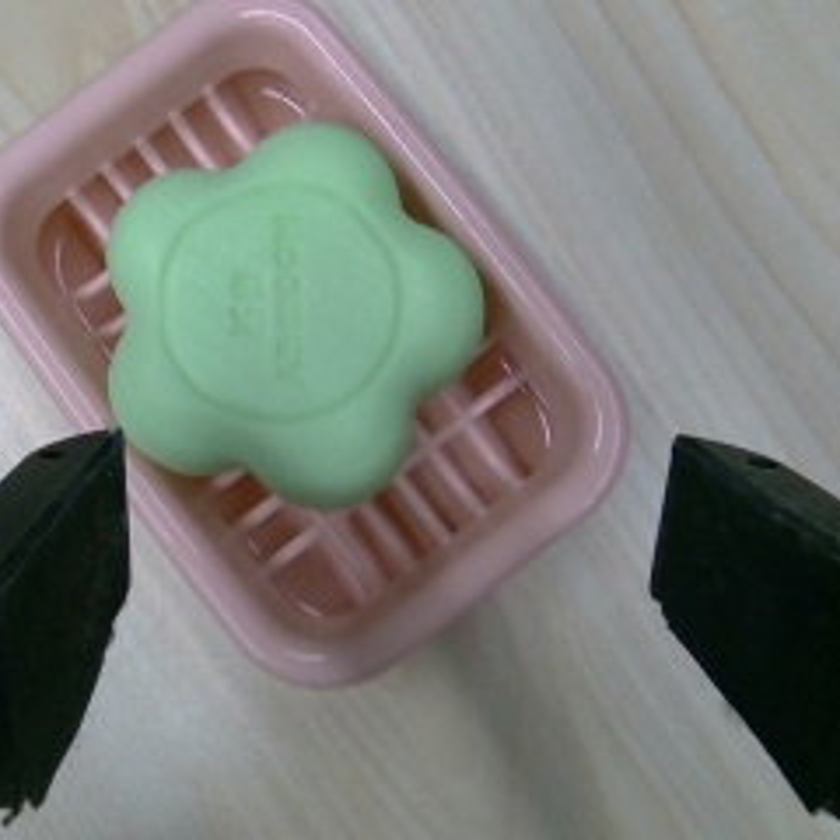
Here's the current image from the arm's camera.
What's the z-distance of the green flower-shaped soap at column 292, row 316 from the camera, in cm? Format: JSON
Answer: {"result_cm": 11.9}
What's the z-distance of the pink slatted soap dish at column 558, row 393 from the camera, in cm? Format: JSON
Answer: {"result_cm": 14.1}
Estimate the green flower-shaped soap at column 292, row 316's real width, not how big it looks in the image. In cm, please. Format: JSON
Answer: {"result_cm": 5.9}
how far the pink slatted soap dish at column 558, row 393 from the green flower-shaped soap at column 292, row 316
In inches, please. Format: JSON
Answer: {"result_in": 2.1}
